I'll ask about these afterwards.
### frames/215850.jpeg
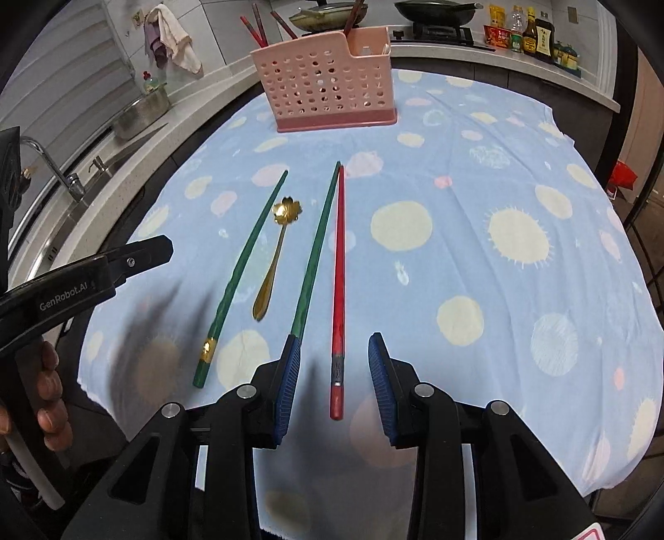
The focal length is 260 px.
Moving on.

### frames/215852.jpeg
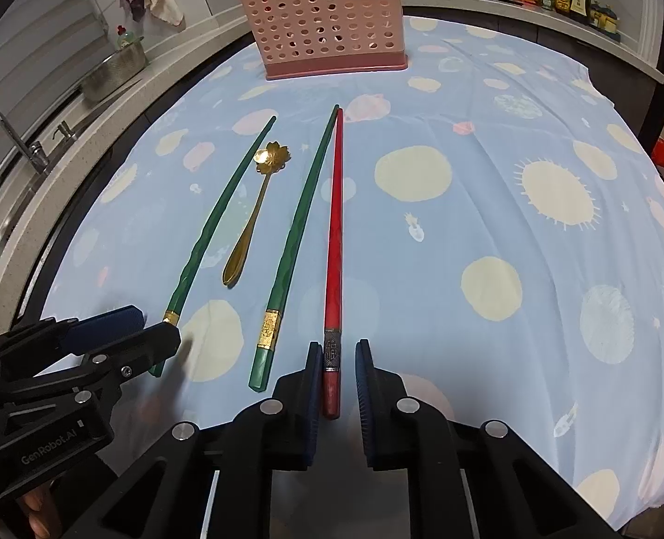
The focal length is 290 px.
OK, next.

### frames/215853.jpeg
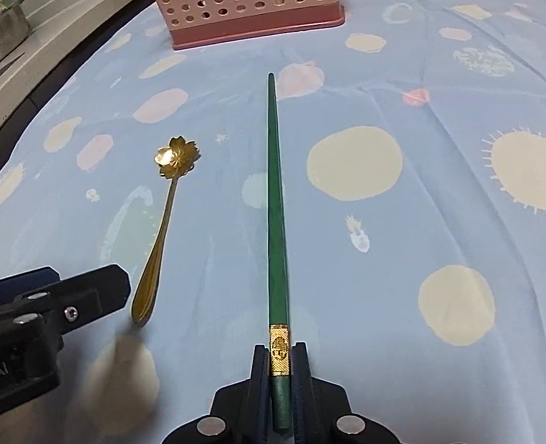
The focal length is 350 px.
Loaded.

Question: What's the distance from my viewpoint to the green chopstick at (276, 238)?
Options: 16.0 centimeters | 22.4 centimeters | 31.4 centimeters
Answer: 16.0 centimeters

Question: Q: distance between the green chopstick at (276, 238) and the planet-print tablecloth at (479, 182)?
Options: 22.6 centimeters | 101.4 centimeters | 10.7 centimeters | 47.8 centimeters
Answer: 10.7 centimeters

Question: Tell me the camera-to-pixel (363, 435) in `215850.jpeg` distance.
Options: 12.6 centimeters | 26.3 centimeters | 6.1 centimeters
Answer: 12.6 centimeters

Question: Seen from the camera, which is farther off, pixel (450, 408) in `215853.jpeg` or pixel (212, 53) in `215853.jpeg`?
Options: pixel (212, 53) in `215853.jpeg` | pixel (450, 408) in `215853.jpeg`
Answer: pixel (212, 53) in `215853.jpeg`

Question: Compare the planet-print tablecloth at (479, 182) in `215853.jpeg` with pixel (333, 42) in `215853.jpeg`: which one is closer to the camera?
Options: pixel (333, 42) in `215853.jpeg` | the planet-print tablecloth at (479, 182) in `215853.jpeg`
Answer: the planet-print tablecloth at (479, 182) in `215853.jpeg`

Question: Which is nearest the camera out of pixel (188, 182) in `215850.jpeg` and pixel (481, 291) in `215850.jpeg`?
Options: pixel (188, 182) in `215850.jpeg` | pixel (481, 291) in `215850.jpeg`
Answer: pixel (481, 291) in `215850.jpeg`

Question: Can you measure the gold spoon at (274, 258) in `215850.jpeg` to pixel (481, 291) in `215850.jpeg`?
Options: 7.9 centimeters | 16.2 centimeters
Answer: 16.2 centimeters

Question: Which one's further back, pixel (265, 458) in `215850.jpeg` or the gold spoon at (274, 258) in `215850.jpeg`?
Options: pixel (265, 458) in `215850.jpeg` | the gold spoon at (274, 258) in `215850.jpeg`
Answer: the gold spoon at (274, 258) in `215850.jpeg`

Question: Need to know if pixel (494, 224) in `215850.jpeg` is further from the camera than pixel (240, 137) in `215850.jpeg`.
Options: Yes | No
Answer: No

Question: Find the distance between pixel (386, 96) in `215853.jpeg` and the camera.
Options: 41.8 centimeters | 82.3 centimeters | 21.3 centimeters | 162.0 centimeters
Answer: 21.3 centimeters

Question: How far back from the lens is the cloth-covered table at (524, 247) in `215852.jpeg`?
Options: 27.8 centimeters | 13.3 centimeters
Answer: 13.3 centimeters

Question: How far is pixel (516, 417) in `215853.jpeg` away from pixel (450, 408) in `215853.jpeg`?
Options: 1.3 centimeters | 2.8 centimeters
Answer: 2.8 centimeters

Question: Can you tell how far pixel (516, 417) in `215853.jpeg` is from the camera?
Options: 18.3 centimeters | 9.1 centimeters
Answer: 9.1 centimeters

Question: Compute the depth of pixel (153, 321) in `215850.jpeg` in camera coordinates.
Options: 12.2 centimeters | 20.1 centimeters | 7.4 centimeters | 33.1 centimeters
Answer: 20.1 centimeters

